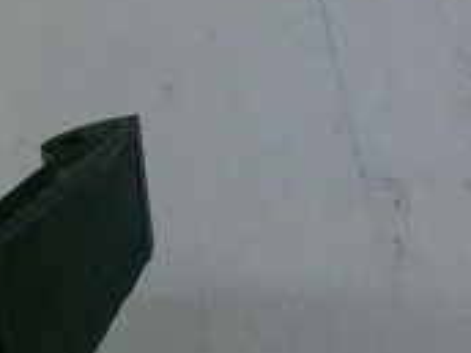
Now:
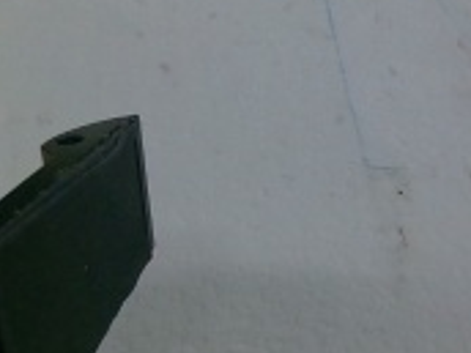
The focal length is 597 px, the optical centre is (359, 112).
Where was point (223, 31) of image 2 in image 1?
[223, 50]
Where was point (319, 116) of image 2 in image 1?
[316, 130]
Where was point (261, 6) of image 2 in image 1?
[260, 24]
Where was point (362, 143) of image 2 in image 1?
[359, 155]
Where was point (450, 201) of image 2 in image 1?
[447, 210]
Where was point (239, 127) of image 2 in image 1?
[238, 143]
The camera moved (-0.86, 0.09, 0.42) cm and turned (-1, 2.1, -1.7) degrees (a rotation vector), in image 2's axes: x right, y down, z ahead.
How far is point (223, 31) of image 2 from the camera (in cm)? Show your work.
Match in image 1: (223, 50)
Lens distortion: small
With the camera's turn undone = (223, 50) rotated by (1, -2.1, 1.7) degrees = (202, 34)
Parallax in x = 202 − 223 = -21 px
Pixels from centre = 202 − 359 = -157 px
Depth = (focal length × move right − pixels from centre × move ahead) ÷ parallax = (597 × (-0.86) − (-157) × 0.42) ÷ (-21) = (-513.42 − (-65.94)) ÷ (-21) = -447.48 ÷ (-21) = 21.3 cm
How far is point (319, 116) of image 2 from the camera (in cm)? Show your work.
Match in image 1: (316, 130)
Lens distortion: small
With the camera's turn undone = (316, 130) rotated by (1, -2.1, 1.7) degrees = (294, 118)
Parallax in x = 294 − 319 = -25 px
Pixels from centre = 294 − 359 = -65 px
Depth = (focal length × move right − pixels from centre × move ahead) ÷ parallax = (597 × (-0.86) − (-65) × 0.42) ÷ (-25) = (-513.42 − (-27.3)) ÷ (-25) = -486.12 ÷ (-25) = 19.4 cm
